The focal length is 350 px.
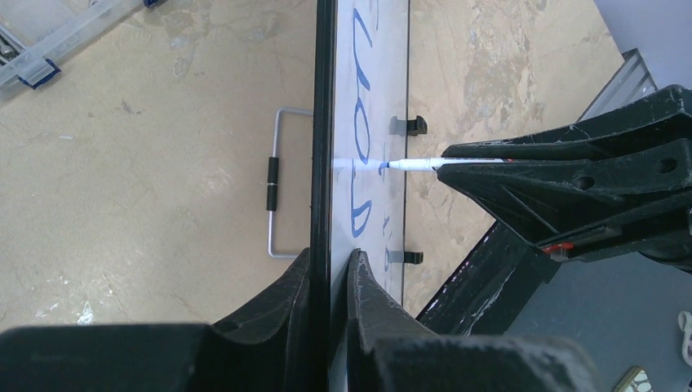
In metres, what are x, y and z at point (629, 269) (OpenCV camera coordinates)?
(0.456, 0.116, 0.567)

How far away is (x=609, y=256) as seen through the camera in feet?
0.656

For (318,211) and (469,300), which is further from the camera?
(469,300)

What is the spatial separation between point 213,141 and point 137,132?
2.54 inches

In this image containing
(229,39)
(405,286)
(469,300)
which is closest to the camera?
(229,39)

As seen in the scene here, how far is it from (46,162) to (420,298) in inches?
15.56

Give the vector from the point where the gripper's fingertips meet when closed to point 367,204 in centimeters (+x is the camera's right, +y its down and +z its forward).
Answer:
(1.6, -2.2, 2.1)

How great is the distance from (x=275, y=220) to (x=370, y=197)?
0.203 meters

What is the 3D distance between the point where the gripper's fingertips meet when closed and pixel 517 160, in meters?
0.130

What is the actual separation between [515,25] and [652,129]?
39.4 centimetres

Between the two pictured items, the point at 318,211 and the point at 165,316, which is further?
the point at 165,316

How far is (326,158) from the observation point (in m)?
0.108

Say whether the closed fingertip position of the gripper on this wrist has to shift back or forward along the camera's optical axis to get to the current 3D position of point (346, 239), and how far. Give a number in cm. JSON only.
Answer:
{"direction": "back", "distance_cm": 2.1}

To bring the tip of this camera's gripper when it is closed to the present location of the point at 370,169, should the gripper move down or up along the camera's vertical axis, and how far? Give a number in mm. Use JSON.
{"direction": "up", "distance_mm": 39}

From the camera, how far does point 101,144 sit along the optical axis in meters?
0.304

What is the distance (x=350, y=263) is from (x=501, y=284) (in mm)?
406

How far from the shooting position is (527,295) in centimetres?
48.0

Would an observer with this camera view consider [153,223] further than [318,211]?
Yes

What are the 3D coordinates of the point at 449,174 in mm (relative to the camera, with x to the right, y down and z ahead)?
(61, -15, 218)

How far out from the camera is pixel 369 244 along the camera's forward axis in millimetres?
175

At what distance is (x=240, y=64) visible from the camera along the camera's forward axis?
34.8 cm

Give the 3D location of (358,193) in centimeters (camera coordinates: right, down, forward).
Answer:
(0.3, -0.2, 14.9)

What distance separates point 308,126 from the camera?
37.2 cm

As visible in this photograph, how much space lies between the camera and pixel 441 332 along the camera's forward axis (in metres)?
0.428

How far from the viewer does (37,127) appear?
287 millimetres

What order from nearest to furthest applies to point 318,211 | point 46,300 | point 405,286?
point 318,211 < point 46,300 < point 405,286

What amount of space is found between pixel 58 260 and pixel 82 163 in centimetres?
8.4
